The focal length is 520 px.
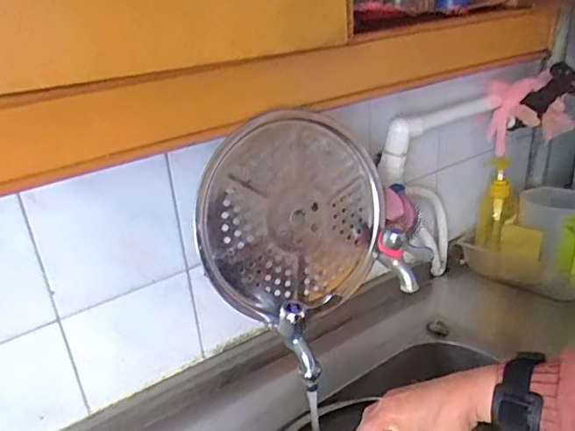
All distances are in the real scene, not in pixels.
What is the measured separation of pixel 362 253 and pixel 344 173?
9.8cm

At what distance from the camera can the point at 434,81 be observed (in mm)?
668

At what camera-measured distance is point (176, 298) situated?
63.5 cm

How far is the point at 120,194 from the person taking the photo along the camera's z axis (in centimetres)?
54.4

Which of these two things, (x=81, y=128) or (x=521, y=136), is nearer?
(x=81, y=128)

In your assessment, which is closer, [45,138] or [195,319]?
[45,138]

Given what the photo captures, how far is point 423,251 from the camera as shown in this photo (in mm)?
567

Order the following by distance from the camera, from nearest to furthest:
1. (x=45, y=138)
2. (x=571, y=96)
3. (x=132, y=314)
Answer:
1. (x=45, y=138)
2. (x=132, y=314)
3. (x=571, y=96)

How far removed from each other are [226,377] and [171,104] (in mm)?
385

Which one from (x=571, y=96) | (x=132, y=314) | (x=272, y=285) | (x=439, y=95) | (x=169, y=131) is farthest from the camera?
(x=571, y=96)

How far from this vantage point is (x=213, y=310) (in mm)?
664

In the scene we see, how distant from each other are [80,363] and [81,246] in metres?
0.14

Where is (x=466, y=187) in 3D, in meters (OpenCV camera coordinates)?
(0.313, -0.048, 0.907)

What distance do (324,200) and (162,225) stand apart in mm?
184

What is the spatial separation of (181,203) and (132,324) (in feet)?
0.52

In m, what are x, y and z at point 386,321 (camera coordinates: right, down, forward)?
(0.149, 0.160, 0.782)

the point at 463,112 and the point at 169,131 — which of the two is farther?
the point at 463,112

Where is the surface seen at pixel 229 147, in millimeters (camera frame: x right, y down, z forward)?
(-58, -67, 515)

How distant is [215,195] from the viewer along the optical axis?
0.51 metres

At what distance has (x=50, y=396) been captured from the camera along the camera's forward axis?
57.3 centimetres

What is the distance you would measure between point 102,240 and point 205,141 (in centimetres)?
15.6

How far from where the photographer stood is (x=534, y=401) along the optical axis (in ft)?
1.28

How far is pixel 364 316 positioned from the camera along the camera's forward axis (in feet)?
2.56
